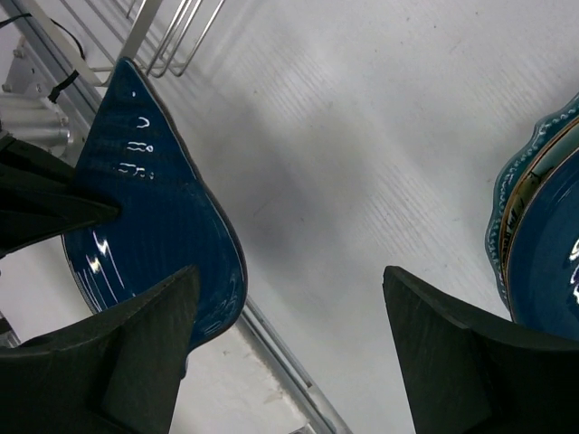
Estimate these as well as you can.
| estimated depth of pixel (159, 183) | 22.5cm. |
| estimated depth of the dark navy plate at (154, 235) | 24.4cm. |
| estimated depth of pixel (259, 174) | 35.9cm. |
| estimated depth of pixel (518, 180) | 20.8cm. |
| estimated depth of pixel (164, 414) | 10.8cm. |
| estimated depth of pixel (449, 413) | 8.6cm. |
